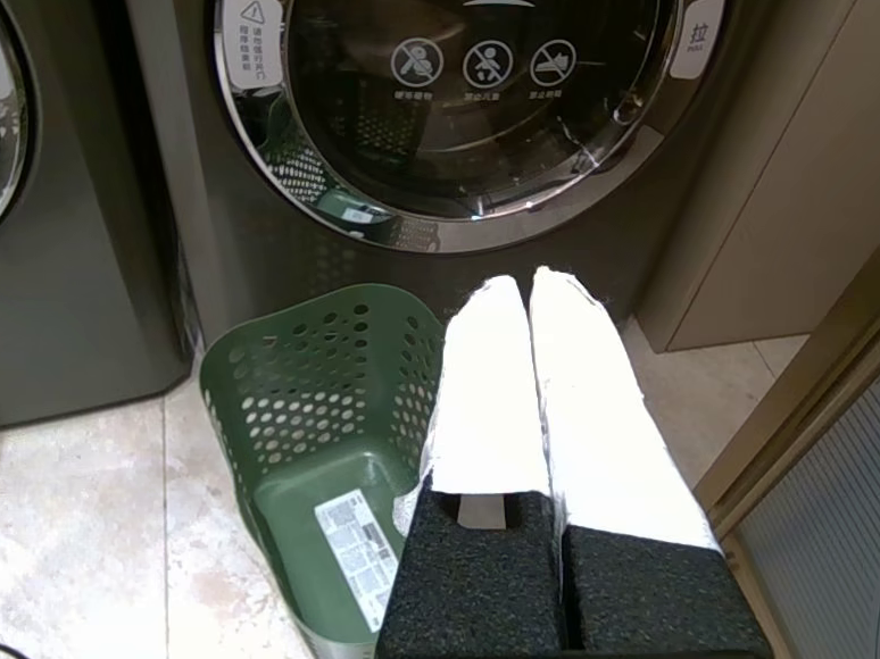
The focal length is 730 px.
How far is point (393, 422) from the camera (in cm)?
102.0
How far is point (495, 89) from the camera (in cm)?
77.3
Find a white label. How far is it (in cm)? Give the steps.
Pixel: (252, 10)
Endpoints: (222, 36), (280, 36)
Size in the image = 280 − 222 = 58 px
Real size ≈ 5.1 cm
Distance from the camera = focal length × real size / size in the image = 730 × 5.1 / 58 = 64.2 cm
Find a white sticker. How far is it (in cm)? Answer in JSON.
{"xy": [703, 14], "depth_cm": 75.0}
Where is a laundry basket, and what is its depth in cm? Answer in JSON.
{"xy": [318, 377], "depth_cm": 93.3}
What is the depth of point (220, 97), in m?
0.707
